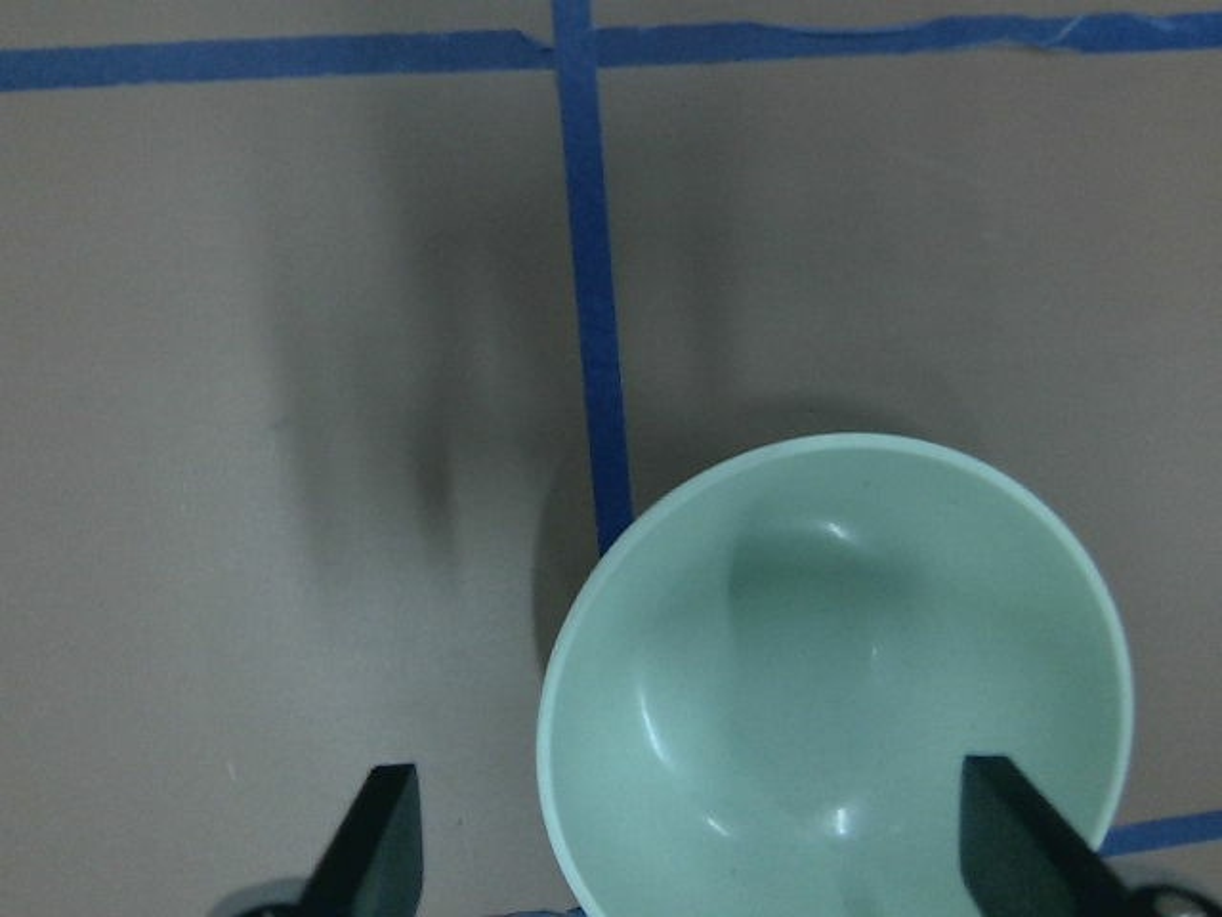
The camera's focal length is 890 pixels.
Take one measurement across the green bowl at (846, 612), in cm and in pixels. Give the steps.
True span ≈ 13.0 cm
Opposite edges: (547, 675), (1129, 675)
Span in pixels = 1129 - 547 = 582 px
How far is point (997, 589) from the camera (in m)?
0.22
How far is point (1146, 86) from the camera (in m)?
0.24
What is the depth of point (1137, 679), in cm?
26.3
